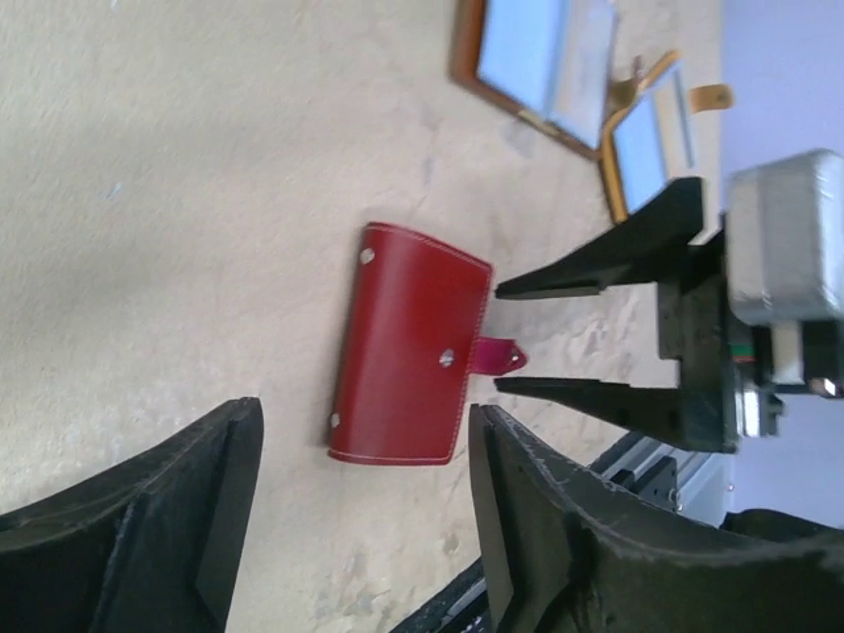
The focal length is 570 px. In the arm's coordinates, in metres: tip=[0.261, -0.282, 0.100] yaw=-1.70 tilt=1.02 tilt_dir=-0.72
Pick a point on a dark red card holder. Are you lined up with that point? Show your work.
Dark red card holder: pixel (414, 348)
Going straight down, the gripper lands at: (208, 373)
Gap right in the image ~ 0.088 m
Gap up in the image ~ 0.005 m
Image right, in the arm's axes = (cos(yaw), sin(yaw)) = (cos(-1.70), sin(-1.70)) = (-0.129, -0.992)
Image up, in the arm's axes = (-sin(yaw), cos(yaw)) = (0.992, -0.129)
Move = gap right * image right + gap up * image up = 0.088 * (-0.129, -0.992) + 0.005 * (0.992, -0.129) = (-0.006, -0.088) m
New position = tip + move = (0.261, -0.282) + (-0.006, -0.088) = (0.255, -0.370) m
Length of the move = sqrt((-0.006)**2 + (-0.088)**2) = 0.088 m
Lined up (within 0.02 m)? 0.088 >= 0.02, so no
